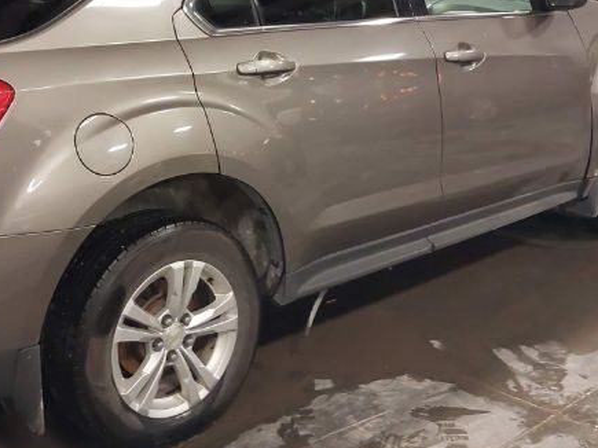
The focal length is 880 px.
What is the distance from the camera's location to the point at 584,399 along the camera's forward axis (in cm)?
292

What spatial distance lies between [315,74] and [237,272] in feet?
2.12

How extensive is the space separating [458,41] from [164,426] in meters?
1.67

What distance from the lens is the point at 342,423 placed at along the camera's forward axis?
2.73 m

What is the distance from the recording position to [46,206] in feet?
6.78

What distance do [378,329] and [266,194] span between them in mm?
998

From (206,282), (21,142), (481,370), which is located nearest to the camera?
(21,142)

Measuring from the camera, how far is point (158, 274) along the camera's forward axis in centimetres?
236

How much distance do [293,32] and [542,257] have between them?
193 cm

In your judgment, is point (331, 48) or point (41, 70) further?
point (331, 48)

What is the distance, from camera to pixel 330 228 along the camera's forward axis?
283 cm

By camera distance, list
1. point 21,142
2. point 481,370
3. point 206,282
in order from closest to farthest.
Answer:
point 21,142 < point 206,282 < point 481,370

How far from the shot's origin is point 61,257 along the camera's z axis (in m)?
2.14

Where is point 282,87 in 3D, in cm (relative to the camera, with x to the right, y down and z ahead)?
(-5, -40, 258)

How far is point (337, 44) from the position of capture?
2754 millimetres

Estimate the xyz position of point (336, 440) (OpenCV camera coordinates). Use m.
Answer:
(0.10, 0.63, 2.65)

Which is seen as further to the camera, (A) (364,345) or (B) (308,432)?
(A) (364,345)

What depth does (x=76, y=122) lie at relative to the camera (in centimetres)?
211

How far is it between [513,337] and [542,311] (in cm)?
28

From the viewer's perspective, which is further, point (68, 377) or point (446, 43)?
point (446, 43)

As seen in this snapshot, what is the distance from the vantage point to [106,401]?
7.65 ft

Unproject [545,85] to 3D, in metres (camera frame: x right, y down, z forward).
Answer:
(0.95, -0.54, 3.51)

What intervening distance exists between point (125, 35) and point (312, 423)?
129 cm
